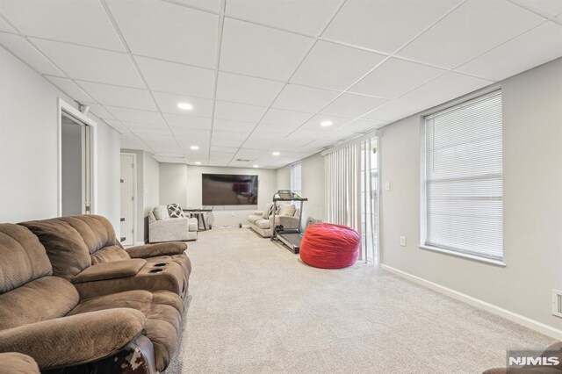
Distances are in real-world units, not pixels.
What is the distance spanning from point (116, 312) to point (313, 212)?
18.0ft

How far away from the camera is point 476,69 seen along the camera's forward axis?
208cm

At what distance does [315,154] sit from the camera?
244 inches

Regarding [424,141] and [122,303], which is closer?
[122,303]

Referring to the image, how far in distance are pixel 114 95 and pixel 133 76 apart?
24.0 inches

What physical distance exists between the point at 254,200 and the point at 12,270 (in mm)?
7661

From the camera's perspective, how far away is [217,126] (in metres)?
3.75

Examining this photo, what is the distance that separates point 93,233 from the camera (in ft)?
6.82

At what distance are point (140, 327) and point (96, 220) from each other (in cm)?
172

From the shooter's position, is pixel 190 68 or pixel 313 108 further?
pixel 313 108

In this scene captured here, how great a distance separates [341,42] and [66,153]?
4.09m

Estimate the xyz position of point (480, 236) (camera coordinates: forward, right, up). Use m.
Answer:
(2.57, 2.13, -0.53)

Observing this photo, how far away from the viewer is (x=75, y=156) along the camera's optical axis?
359 centimetres

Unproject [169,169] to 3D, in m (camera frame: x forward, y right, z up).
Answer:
(7.71, -3.59, 0.58)

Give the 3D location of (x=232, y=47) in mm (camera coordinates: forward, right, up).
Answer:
(1752, -355, 1014)

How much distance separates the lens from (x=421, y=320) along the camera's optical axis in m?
2.18

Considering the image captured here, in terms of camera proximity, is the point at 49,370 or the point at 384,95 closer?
the point at 49,370

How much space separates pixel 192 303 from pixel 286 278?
4.20ft

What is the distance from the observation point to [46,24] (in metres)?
1.51

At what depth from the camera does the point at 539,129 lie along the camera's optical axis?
2.03m

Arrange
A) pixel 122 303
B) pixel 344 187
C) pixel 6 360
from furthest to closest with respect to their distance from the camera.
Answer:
pixel 344 187 > pixel 122 303 > pixel 6 360

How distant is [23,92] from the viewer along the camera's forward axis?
1929 millimetres

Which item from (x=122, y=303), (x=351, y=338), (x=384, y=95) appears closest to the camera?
(x=122, y=303)
